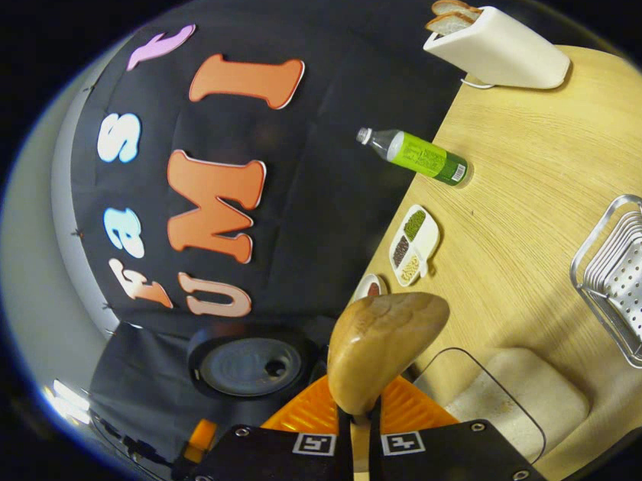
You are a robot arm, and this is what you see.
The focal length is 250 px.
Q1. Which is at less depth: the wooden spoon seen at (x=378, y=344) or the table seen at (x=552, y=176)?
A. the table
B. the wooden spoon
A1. B

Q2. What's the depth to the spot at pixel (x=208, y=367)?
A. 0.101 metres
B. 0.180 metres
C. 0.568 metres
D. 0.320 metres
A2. D

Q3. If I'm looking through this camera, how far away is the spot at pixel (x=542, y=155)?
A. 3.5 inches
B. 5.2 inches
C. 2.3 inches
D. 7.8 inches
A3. D

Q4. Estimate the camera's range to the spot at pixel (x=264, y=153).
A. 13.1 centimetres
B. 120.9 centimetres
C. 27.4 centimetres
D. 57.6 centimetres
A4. D

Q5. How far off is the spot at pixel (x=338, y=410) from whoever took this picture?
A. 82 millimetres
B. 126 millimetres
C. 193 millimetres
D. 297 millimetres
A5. A

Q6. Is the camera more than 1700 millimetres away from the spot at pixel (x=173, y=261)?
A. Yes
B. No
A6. B

